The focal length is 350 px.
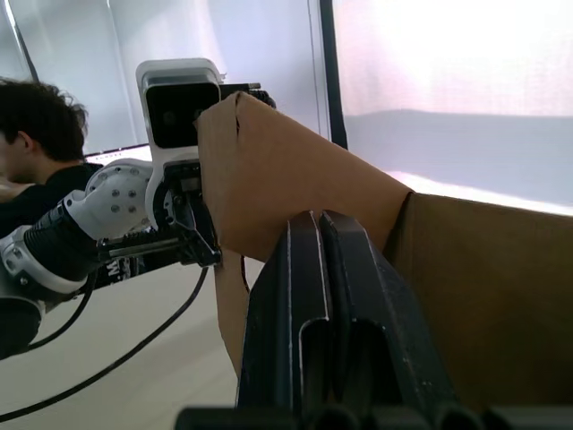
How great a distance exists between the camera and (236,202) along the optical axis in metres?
0.097

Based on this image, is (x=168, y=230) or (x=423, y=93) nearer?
(x=168, y=230)

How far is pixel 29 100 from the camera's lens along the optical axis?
94.1cm

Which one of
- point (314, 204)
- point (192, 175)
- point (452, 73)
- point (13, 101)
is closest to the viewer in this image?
point (314, 204)

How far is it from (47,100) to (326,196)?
1.126 metres

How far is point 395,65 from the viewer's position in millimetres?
747

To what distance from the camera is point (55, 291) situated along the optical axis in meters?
0.280

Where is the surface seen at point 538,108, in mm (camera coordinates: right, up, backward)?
(425, 173, -559)

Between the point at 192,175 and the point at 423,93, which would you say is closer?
the point at 192,175

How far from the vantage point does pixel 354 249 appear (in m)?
0.071

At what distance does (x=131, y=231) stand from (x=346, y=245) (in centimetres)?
25.9

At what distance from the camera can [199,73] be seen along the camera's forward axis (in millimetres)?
197

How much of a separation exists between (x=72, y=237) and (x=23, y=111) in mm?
901

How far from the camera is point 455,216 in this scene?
106 millimetres

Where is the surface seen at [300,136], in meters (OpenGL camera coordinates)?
(0.006, 0.023, -0.102)

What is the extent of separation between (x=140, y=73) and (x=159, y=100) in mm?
19

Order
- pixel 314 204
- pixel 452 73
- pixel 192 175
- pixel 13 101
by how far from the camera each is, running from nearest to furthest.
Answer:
pixel 314 204 < pixel 192 175 < pixel 452 73 < pixel 13 101

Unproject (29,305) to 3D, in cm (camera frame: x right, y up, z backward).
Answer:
(-19.5, -7.2, -27.0)

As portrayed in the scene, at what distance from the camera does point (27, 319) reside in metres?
0.271

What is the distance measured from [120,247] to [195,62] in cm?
11.4

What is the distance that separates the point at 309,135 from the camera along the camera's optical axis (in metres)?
0.104

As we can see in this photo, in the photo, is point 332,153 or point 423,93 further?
point 423,93

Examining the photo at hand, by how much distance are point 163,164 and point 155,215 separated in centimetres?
3.2
